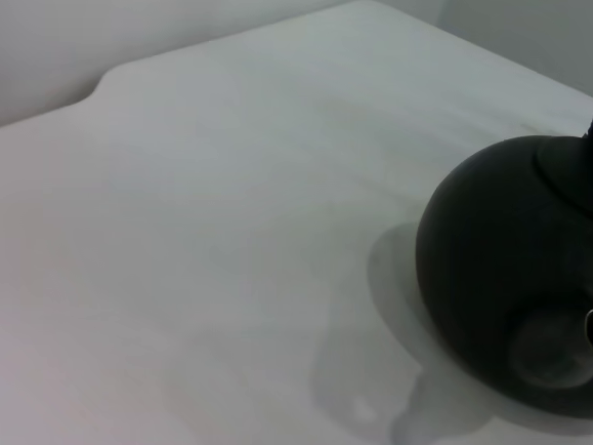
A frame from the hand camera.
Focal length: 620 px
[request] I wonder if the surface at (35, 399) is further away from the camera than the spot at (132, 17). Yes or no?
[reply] no
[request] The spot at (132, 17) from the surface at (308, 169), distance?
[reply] approx. 0.157 metres
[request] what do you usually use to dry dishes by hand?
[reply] a tea towel
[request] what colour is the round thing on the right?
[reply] it's black.
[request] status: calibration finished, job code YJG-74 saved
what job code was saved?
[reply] the saved job code is YJG-74.
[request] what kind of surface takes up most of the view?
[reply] it's a plain, smooth, pale surface.
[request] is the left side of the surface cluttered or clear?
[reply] it's clear
